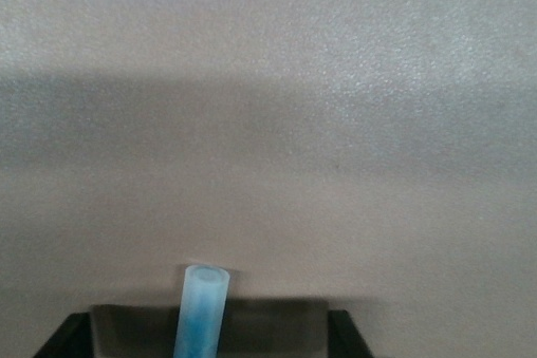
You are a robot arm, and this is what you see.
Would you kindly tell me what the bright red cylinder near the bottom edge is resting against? The cylinder is actually blue, not red; it's by the dark gripper.
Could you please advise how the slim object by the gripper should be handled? Grip it gently around its sides.
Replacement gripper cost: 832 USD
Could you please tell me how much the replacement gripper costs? The replacement gripper costs 832 USD.
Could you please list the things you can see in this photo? A blue translucent cylinder, a dark gripper, and a plain greyish surface.
